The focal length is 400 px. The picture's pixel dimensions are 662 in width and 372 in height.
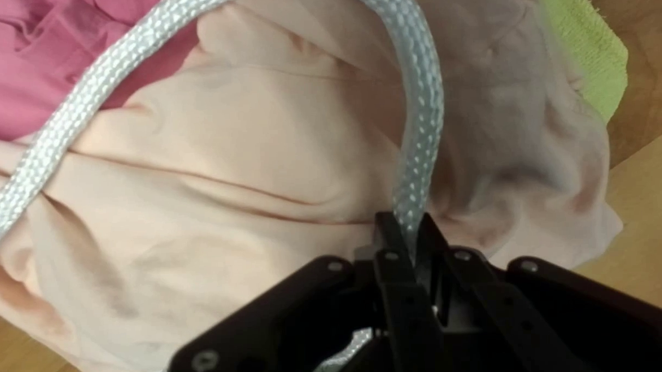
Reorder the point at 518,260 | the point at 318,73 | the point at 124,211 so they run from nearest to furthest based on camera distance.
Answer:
the point at 518,260, the point at 318,73, the point at 124,211

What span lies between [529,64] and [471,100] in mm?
25

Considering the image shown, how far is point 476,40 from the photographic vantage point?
5.76 inches

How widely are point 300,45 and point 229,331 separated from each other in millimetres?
118

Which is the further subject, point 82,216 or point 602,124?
point 82,216

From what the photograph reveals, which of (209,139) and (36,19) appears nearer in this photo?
(209,139)

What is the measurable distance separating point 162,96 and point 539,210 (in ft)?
0.571

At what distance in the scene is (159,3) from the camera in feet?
0.556

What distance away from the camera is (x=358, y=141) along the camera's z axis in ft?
0.554

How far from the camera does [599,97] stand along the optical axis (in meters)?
0.206

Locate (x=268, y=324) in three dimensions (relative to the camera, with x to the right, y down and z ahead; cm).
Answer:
(-1.5, 3.3, 9.4)

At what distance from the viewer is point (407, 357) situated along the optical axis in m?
0.077

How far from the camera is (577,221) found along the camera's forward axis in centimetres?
18.0

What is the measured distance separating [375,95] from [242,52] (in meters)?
0.058

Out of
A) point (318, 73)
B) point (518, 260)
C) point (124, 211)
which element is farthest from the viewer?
point (124, 211)

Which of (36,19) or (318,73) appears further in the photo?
(36,19)

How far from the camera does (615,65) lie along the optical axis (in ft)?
0.656

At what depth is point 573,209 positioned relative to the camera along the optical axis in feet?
0.587

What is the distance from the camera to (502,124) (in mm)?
156

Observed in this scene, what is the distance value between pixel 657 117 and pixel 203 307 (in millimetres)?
262

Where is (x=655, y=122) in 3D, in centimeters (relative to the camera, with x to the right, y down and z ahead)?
(18.2, -3.6, 22.5)

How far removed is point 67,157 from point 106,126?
0.025m

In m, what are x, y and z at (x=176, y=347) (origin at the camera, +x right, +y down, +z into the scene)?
(-0.072, 0.075, 0.186)
